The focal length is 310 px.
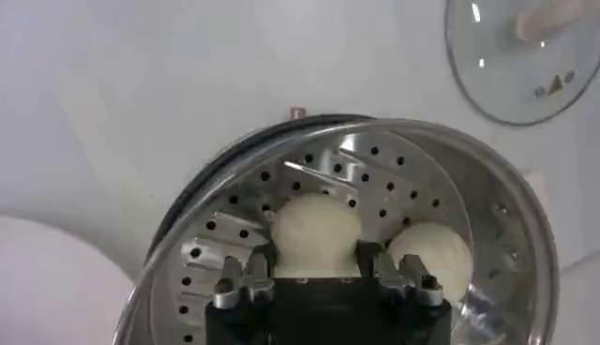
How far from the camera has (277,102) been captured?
35.9cm

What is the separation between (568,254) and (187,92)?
0.669 m

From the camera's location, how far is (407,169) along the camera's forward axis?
25.3cm

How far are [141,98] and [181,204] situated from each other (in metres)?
0.191

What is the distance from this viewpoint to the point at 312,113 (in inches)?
14.64

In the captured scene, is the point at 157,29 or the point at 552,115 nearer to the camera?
the point at 157,29

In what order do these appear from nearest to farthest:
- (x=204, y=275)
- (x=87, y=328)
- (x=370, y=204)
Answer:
(x=204, y=275) → (x=370, y=204) → (x=87, y=328)

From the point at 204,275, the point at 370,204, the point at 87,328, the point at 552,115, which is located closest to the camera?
the point at 204,275

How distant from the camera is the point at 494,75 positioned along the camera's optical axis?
0.419 meters

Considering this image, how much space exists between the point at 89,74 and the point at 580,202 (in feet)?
2.414

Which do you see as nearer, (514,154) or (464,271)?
(464,271)

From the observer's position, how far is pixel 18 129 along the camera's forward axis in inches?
11.86

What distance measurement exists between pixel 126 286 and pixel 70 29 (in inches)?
10.58

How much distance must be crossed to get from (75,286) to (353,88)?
0.392m

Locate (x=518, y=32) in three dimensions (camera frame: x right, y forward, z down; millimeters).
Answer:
(290, 403, -193)

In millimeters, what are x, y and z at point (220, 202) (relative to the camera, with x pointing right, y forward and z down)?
(-58, 218, 18)

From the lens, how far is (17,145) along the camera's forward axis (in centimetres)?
30.3

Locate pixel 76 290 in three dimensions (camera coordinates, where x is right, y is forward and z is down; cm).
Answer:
(-25.0, 33.4, 12.5)

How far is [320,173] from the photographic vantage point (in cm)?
23.5

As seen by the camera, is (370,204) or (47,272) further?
(47,272)

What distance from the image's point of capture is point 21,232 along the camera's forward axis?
0.985 ft

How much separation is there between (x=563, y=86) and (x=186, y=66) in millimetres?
531

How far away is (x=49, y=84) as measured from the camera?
0.988 feet
